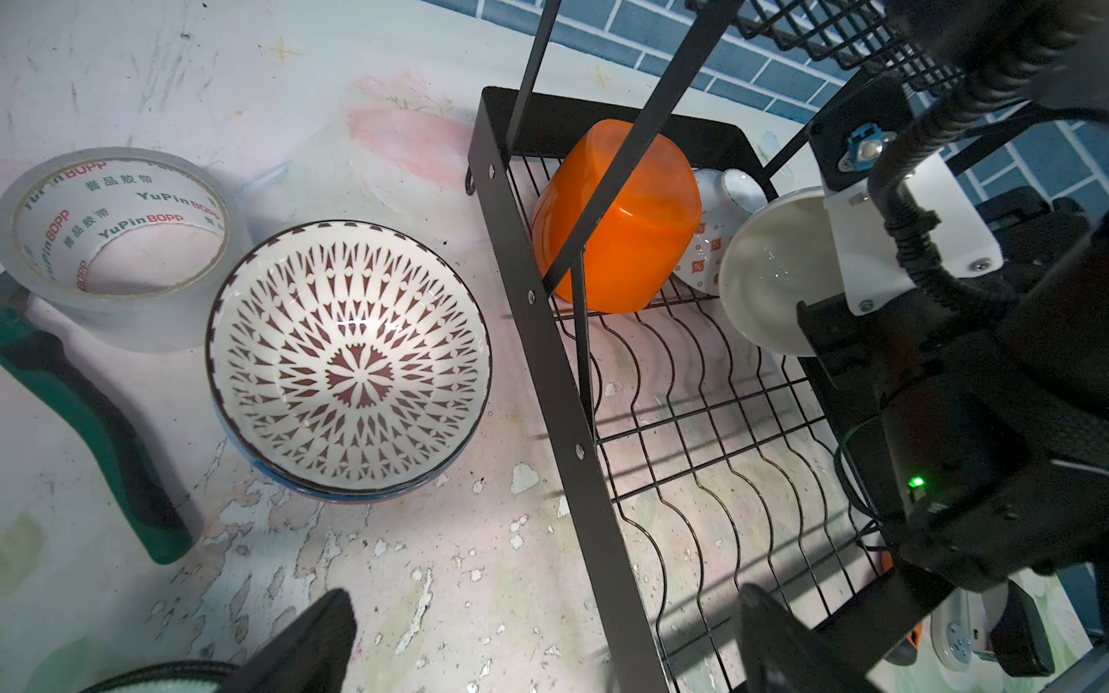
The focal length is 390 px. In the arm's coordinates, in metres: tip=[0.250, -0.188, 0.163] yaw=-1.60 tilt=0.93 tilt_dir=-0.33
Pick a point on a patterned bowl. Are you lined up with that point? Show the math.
Patterned bowl: pixel (353, 327)
Going straight down, the gripper lands at: (437, 578)
Offset right in the picture ≈ -0.062 m
Offset up in the picture ≈ 0.118 m
Picture right, in the arm's axes = (cos(yaw), sin(yaw)) = (cos(-1.60), sin(-1.60)) = (-0.029, -1.000)
Picture up, in the arm's axes = (-sin(yaw), cos(yaw)) = (1.000, -0.029)
Move = offset right × picture right + offset up × picture up = -0.062 × (-0.029, -1.000) + 0.118 × (1.000, -0.029) = (0.120, 0.059) m
Goal = tip + move = (0.250, -0.188) + (0.120, 0.059) = (0.370, -0.129) m
Length of the move = √(0.120² + 0.059²) = 0.134 m
Lined up (within 0.02 m)? 0.134 ≥ 0.02, so no
